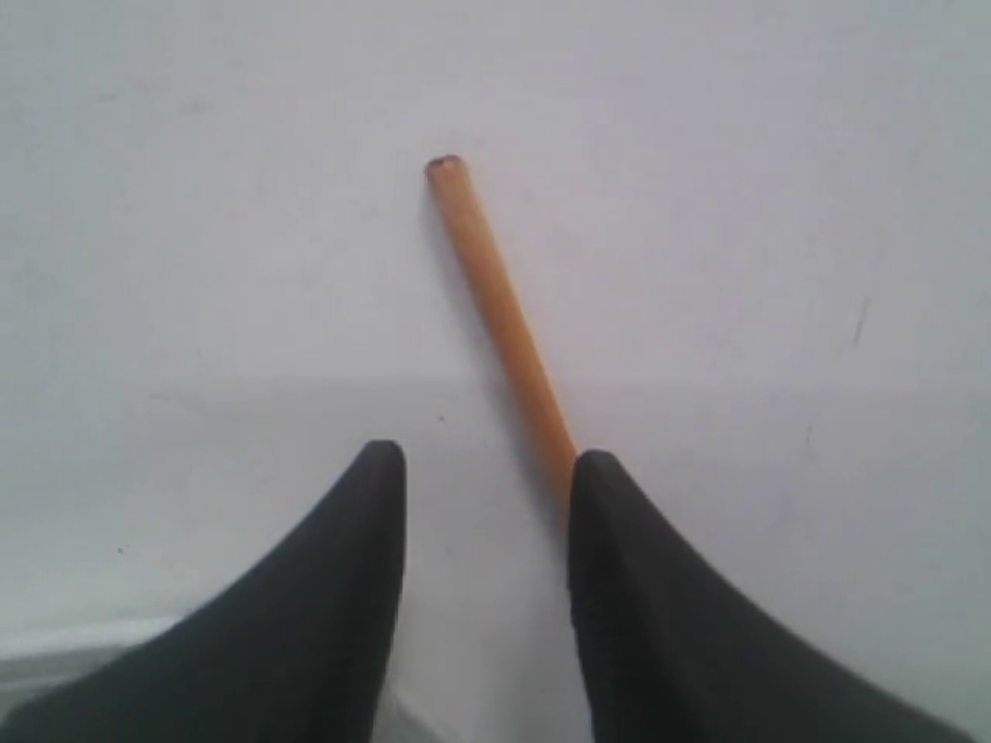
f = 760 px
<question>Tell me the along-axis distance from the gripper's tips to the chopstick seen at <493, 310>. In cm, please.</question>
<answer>I'd say 3.1 cm.</answer>
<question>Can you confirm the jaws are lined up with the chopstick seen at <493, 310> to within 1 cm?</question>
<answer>nope</answer>
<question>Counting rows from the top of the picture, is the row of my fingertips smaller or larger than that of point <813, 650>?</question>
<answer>The row number is smaller for the fingertips.</answer>
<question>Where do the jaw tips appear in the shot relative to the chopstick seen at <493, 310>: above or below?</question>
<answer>The jaw tips appear below the chopstick seen at <493, 310> in the shot.</answer>
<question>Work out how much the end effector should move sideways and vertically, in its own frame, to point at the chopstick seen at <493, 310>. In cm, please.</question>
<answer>It's 0.1 cm to the right and 2.8 cm up.</answer>
